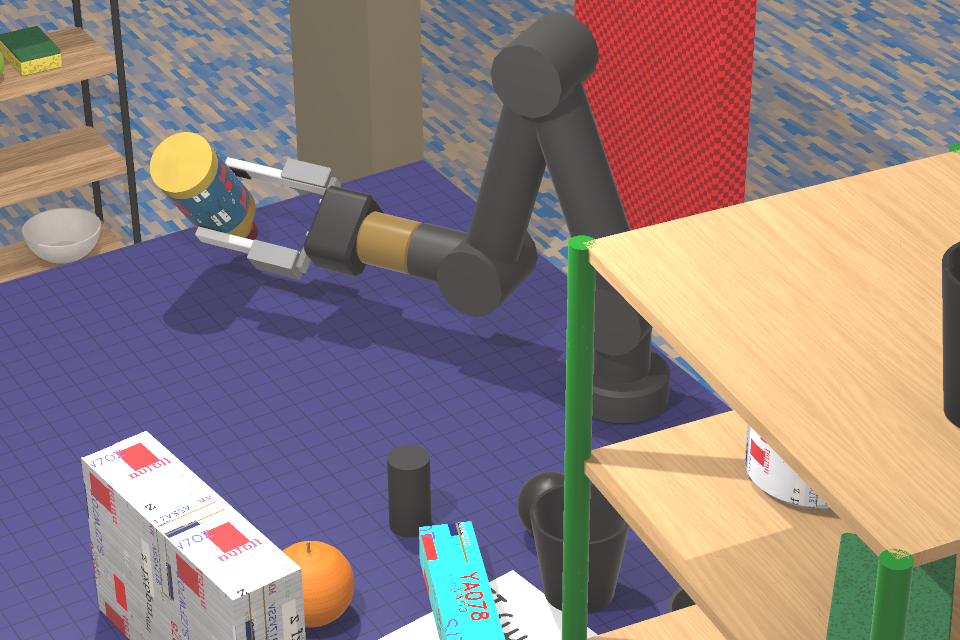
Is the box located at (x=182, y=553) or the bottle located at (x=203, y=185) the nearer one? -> the box
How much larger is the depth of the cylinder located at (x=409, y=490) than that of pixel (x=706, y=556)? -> 0.52 m
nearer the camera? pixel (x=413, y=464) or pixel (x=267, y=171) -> pixel (x=413, y=464)
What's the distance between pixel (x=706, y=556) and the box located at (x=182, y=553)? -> 0.45 m
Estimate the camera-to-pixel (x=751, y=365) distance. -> 1.29 m
